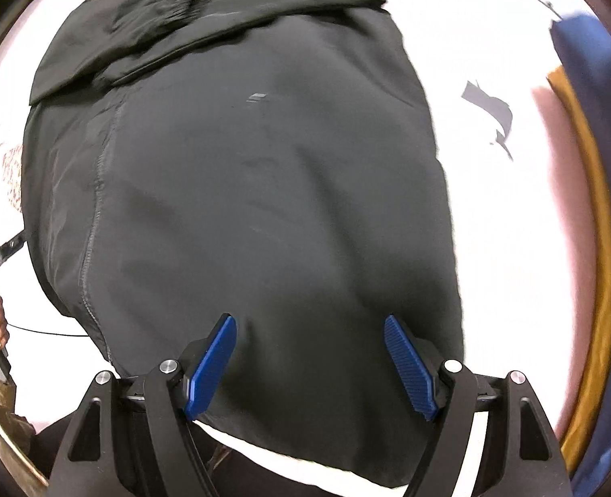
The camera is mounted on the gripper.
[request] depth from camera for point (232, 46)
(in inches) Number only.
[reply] 7.7
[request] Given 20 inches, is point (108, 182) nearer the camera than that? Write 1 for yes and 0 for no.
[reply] 1
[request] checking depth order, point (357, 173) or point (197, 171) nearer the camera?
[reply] point (357, 173)
